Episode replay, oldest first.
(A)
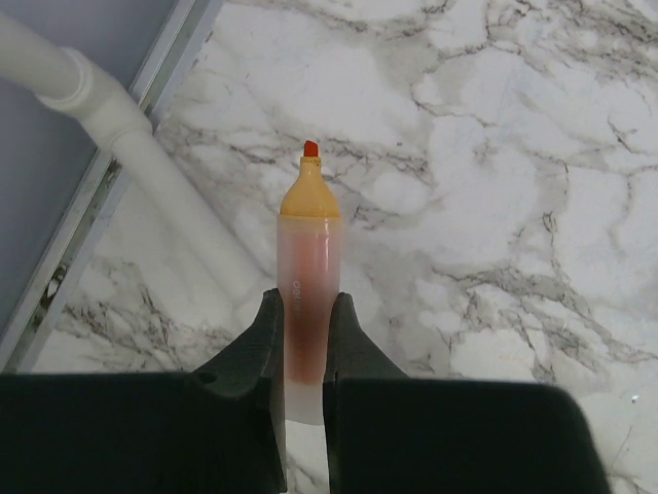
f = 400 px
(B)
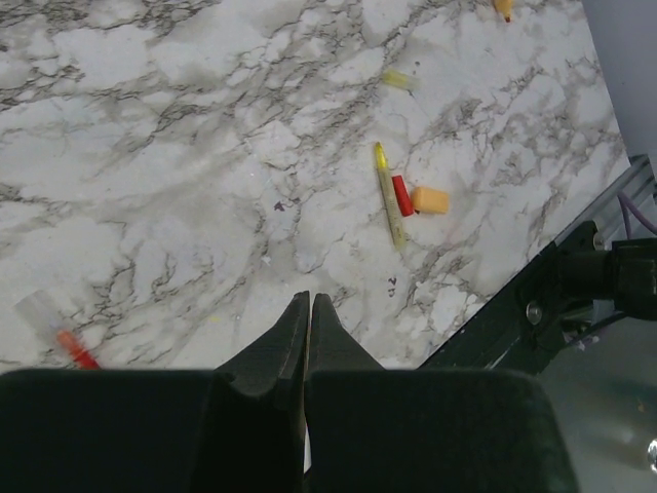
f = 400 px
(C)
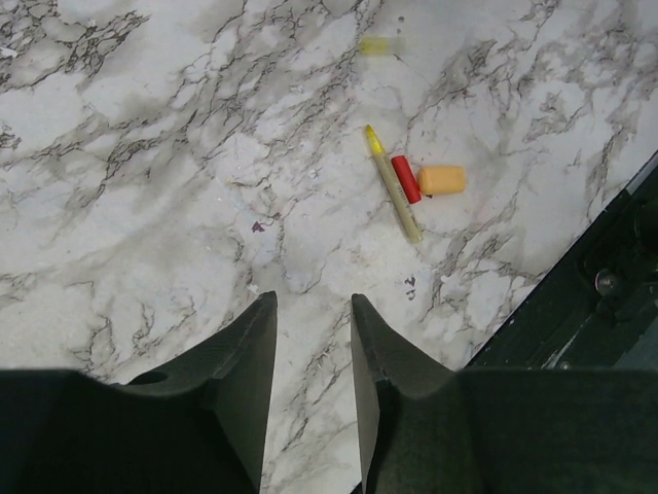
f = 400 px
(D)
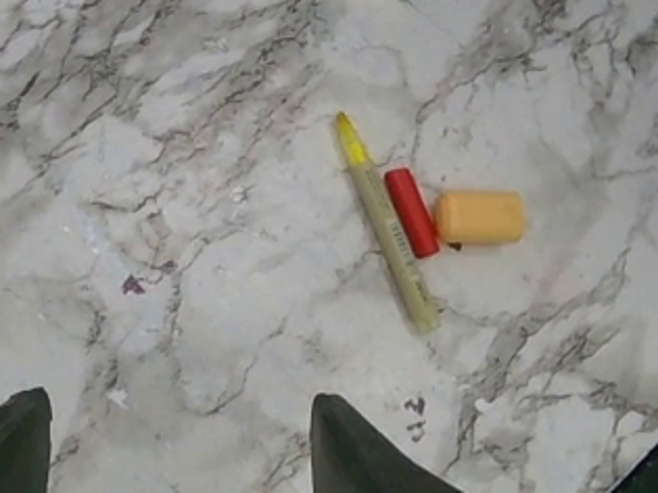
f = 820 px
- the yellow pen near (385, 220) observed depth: 14.7 inches.
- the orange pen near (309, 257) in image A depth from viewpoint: 5.5 inches.
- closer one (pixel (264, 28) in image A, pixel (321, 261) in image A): Pixel (321, 261) in image A.
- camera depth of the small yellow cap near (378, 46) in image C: 13.4 inches.
